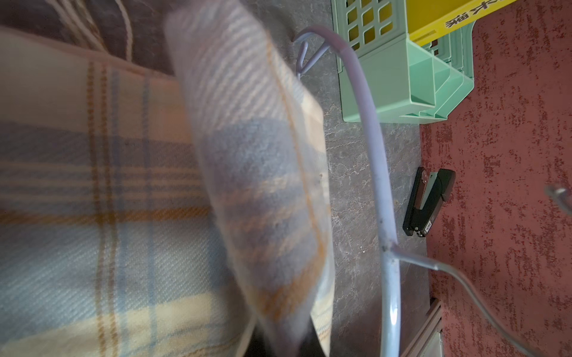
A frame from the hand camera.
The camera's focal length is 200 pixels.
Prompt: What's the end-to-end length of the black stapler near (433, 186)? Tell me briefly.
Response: Approximately 5.4 in.

